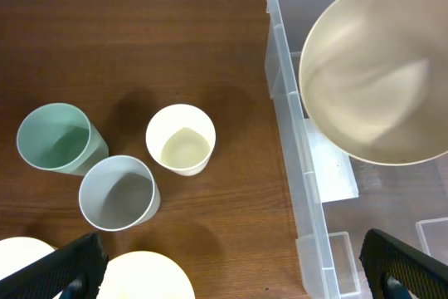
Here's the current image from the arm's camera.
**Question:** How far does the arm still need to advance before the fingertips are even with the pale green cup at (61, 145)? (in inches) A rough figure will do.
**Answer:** Still 10 inches.

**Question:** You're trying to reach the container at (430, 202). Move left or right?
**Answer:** That's right.

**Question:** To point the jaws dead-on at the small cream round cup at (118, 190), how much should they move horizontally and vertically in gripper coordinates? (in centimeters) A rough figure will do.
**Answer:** Shift 15 centimeters left and 13 centimeters down.

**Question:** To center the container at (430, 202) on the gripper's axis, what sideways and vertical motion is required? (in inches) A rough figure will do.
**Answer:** The gripper should go 11 inches right and 6 inches down.

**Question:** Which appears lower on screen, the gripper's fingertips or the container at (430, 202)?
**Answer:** The gripper's fingertips are lower in the frame.

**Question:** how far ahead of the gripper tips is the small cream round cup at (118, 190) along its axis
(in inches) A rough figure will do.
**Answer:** 8 inches more.

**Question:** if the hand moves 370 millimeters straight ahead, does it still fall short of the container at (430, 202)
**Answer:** Nope.

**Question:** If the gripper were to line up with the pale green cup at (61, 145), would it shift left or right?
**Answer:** The answer is left.

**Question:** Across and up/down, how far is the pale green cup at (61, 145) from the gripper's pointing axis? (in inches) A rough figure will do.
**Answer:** You'd move 9 inches left and 3 inches down.

